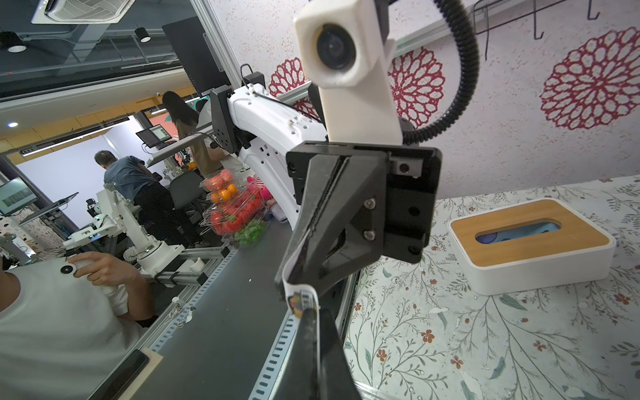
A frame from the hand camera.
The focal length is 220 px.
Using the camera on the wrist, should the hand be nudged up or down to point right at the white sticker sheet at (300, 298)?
up
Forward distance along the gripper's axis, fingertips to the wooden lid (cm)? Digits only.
22.7
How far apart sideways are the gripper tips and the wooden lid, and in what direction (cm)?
right: 33.4
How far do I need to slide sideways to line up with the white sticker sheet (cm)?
left: 0.7
